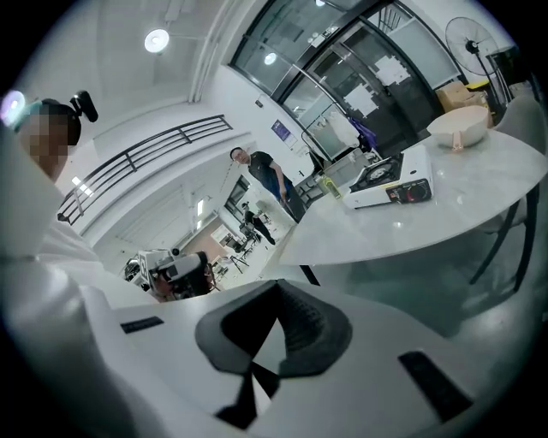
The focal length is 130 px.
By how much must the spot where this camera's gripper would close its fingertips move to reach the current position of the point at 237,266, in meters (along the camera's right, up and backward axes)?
(-1.396, -1.632, -4.151)

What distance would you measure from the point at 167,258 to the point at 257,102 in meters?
3.41

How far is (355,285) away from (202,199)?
12.804 ft

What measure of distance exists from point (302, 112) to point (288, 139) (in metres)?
0.70

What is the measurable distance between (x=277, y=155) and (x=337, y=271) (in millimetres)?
2860

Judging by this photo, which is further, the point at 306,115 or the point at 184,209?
the point at 184,209

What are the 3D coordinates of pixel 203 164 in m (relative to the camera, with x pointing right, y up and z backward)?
(-1.474, 1.068, -2.249)

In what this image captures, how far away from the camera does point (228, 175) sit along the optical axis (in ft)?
14.46

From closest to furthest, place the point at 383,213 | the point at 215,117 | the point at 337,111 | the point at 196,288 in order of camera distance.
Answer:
the point at 196,288
the point at 383,213
the point at 337,111
the point at 215,117

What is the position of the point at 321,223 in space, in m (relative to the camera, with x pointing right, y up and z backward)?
(0.233, -0.028, -0.666)

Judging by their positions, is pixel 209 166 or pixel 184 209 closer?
pixel 209 166

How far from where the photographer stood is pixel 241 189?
506.1 cm

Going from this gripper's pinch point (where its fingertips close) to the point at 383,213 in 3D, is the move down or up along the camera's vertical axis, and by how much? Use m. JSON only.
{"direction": "up", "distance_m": 0.070}

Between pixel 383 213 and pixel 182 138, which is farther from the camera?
pixel 182 138

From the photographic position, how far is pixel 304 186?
319.5 centimetres

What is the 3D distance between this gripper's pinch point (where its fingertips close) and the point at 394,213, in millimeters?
445

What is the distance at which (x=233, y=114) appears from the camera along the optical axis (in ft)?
9.11

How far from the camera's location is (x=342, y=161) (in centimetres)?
203.3

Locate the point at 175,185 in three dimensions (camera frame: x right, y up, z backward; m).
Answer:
(-1.916, 0.627, -2.028)

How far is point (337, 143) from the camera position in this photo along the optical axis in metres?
2.42

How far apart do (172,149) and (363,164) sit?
360.9 cm

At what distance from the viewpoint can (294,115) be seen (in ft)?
8.21

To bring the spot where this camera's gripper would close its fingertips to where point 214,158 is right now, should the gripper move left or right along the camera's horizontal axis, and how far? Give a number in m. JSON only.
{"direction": "left", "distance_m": 1.301}

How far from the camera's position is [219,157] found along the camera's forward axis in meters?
2.53

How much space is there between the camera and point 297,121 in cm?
252.4

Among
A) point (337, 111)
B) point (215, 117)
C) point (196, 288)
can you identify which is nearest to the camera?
point (196, 288)

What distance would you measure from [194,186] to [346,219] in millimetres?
3716
